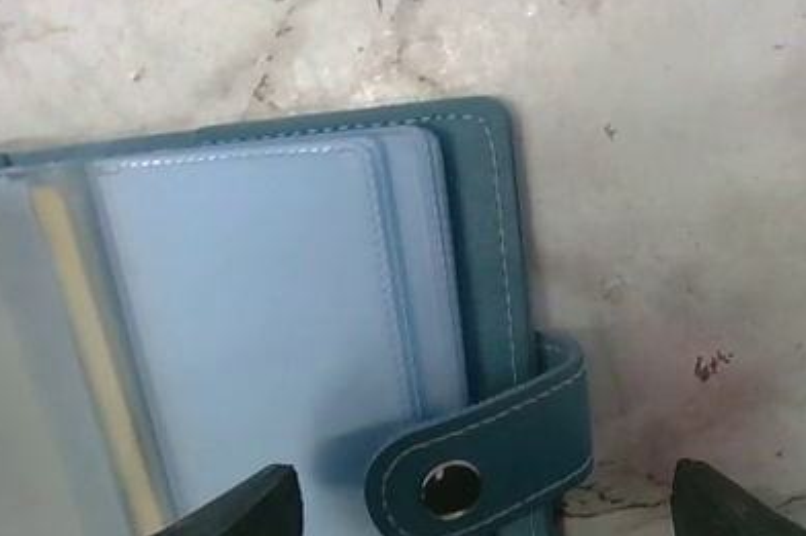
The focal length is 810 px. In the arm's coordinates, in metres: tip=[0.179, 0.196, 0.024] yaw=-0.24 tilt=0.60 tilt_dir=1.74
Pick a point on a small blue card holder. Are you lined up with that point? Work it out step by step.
Small blue card holder: pixel (459, 415)
Going straight down, the gripper lands at: (484, 484)
Error right in the image: about 0.004 m
Error up in the image: about 0.023 m
Image right, in the arm's axes = (cos(yaw), sin(yaw)) = (cos(-0.24), sin(-0.24)) = (0.971, -0.238)
Image up, in the arm's axes = (-sin(yaw), cos(yaw)) = (0.238, 0.971)
Move = error right * image right + error up * image up = 0.004 * (0.971, -0.238) + 0.023 * (0.238, 0.971) = (0.009, 0.021) m
Target = tip + move = (0.179, 0.196) + (0.009, 0.021) = (0.188, 0.217) m
Distance to move = sqrt(0.009^2 + 0.021^2) = 0.023 m
Lined up (within 0.02 m)? 0.023 >= 0.02, so no
